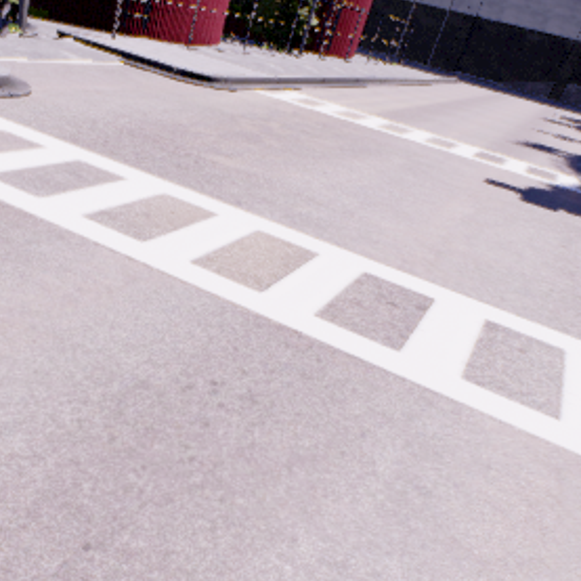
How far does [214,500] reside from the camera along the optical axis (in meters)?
3.67

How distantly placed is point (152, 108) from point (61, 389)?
441 inches

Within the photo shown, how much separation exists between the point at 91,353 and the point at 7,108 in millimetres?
7808

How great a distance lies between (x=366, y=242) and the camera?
946 centimetres

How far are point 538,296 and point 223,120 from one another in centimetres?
837

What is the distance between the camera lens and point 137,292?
586 centimetres

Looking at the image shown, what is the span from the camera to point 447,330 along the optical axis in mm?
7293

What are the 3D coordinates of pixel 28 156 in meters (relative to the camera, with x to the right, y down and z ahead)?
(-3.51, -1.78, 8.70)

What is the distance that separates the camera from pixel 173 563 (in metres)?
3.13

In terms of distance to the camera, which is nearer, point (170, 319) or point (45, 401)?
point (45, 401)

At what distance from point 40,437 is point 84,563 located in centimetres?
97

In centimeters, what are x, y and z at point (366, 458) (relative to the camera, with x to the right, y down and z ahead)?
(48, 114, 458)

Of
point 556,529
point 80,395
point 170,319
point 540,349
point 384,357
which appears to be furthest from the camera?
point 540,349

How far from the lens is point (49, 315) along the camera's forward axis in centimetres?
499

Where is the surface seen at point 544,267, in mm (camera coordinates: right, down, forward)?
(3582, -248, 10910)

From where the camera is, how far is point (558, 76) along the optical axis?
7126 cm

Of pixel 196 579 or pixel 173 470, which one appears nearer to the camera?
pixel 196 579

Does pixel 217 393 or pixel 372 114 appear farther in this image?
pixel 372 114

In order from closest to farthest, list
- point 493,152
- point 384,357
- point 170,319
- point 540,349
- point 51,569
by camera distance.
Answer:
point 51,569, point 170,319, point 384,357, point 540,349, point 493,152

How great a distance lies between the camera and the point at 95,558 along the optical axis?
2.98 meters

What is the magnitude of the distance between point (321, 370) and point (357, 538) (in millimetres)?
1941

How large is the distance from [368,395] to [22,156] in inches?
230

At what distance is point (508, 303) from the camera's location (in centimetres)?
876
